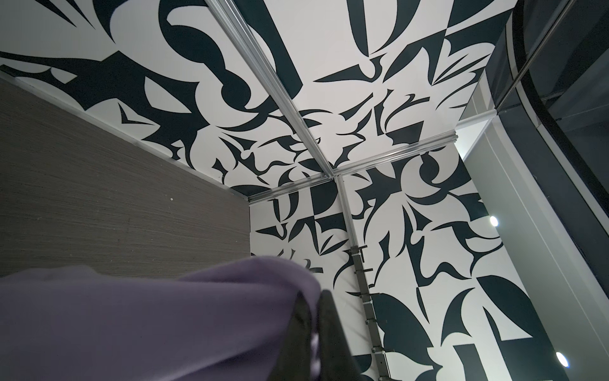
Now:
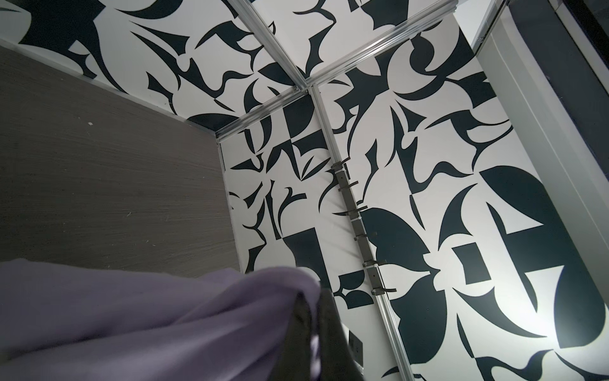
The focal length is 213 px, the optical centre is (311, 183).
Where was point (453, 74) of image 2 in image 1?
[454, 190]
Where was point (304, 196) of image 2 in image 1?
[321, 270]
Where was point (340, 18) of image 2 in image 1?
[368, 138]
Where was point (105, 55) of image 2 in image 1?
[192, 148]
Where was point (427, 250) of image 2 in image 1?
[431, 344]
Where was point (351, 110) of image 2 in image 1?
[369, 202]
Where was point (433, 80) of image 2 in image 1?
[438, 191]
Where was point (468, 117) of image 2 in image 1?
[466, 227]
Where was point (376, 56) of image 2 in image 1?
[392, 163]
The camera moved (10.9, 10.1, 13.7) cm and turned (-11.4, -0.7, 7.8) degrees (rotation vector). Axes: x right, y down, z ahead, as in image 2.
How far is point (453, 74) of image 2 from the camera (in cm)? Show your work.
In image 1: (454, 190)
Lens distortion: small, but non-square pixels can throw off triangulation
Depth ≈ 64.8 cm
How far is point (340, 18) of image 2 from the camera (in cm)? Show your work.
In image 1: (368, 138)
Lens distortion: small, but non-square pixels can throw off triangulation
Depth ≈ 60.9 cm
